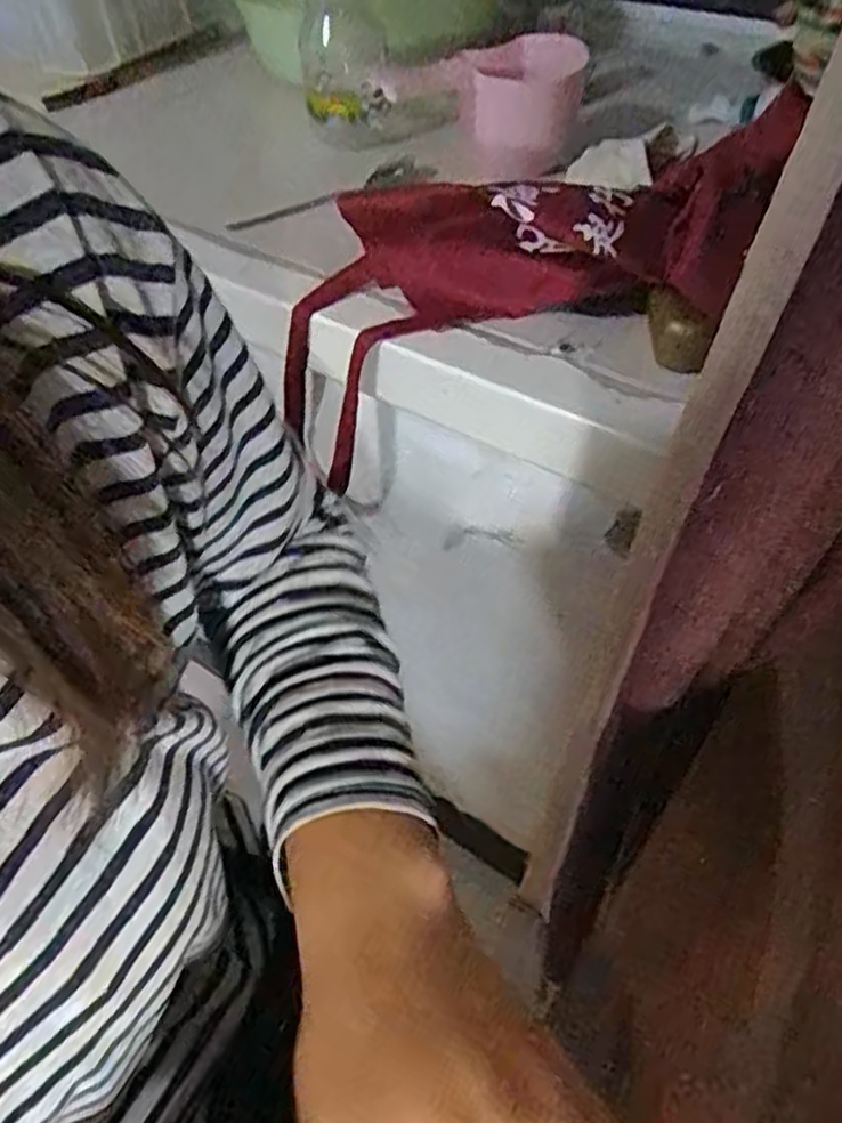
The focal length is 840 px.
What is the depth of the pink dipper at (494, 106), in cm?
75.7
